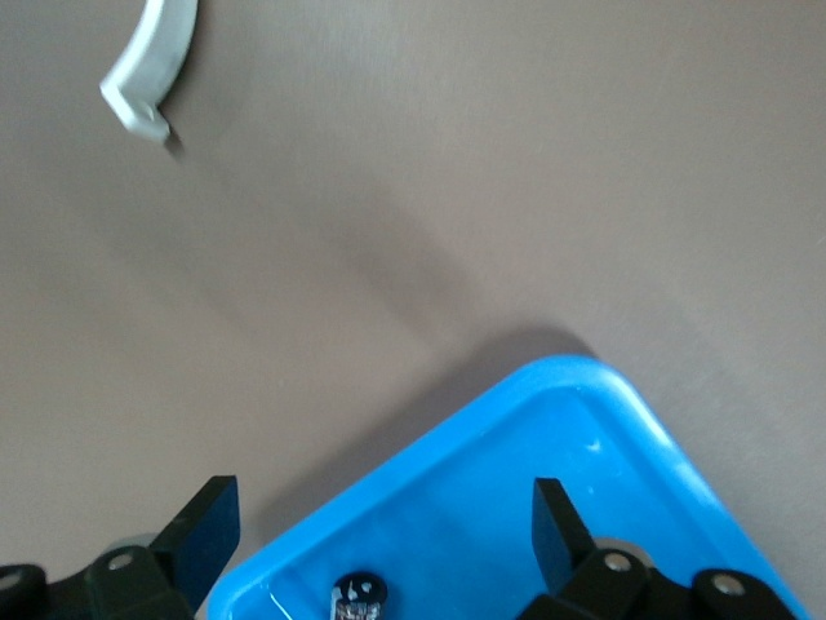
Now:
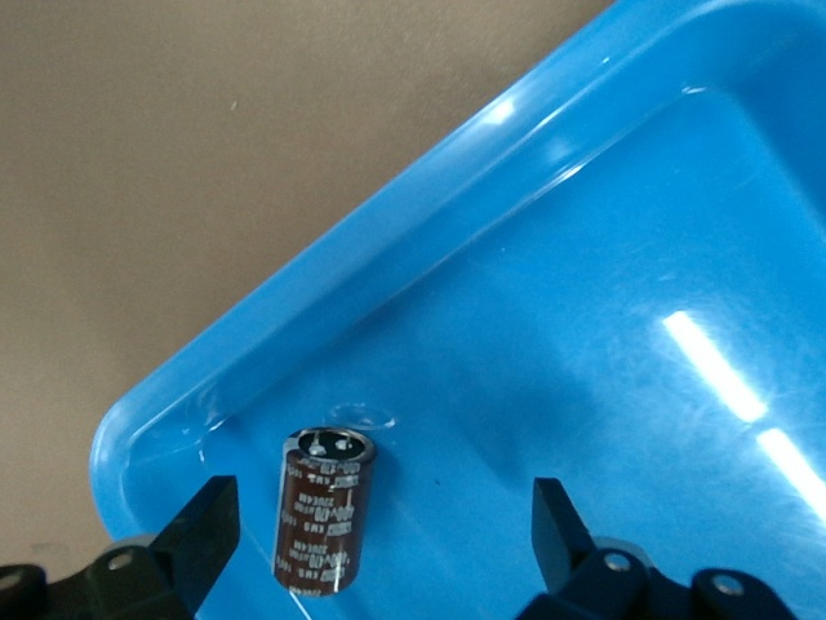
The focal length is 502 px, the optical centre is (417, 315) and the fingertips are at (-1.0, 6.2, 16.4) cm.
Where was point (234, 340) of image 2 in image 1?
[298, 541]
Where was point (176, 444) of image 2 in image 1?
[258, 595]
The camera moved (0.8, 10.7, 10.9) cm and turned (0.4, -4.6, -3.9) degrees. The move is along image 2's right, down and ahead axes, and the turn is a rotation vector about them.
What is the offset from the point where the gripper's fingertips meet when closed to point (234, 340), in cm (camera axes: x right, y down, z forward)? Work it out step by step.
Match in image 1: (298, 541)
Lens distortion: small
Corrected for the turn = (298, 541) rotated by (-0.4, 4.6, 3.9) degrees = (325, 534)
Shift in y = 534 − 340 = 194 px
Pixels from centre = 534 − 315 = 219 px
Depth = (focal length × move down − pixels from centre × move ahead) / shift = (502 × 10.7 − 219 × 10.9) / 194 = (5371.4 − 2387.1) / 194 = 2984.3 / 194 = 15.4 cm
Right of the camera = (x − centre x) × depth / focal length = (234 − 417) × 15.4 / 502 = -5.6 cm
Down from the camera = (y − centre y) × depth / focal length = (340 − 315) × 15.4 / 502 = 0.8 cm
From the fingertips = (right, down, depth) − fingertips = (-5.6, 0.8, 15.4) − (-1.0, 6.2, 16.4) = (-4.6, -5.4, -1.0) cm
Between the fingers? no
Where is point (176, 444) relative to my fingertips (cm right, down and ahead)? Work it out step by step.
Match in image 1: (258, 595)
Lens distortion: small
Corrected for the turn = (258, 595) rotated by (-0.4, 4.6, 3.9) degrees = (283, 583)
Shift in y = 583 − 444 = 139 px
Pixels from centre = 583 − 315 = 268 px
Depth = (focal length × move down − pixels from centre × move ahead) / shift = (502 × 10.7 − 268 × 10.9) / 139 = (5371.4 − 2921.2) / 139 = 2450.2 / 139 = 17.6 cm
Right of the camera = (x − centre x) × depth / focal length = (176 − 417) × 17.6 / 502 = -8.4 cm
Down from the camera = (y − centre y) × depth / focal length = (444 − 315) × 17.6 / 502 = 4.5 cm
From the fingertips = (right, down, depth) − fingertips = (-8.4, 4.5, 17.6) − (-1.0, 6.2, 16.4) = (-7.4, -1.7, 1.2) cm
Between the fingers? no
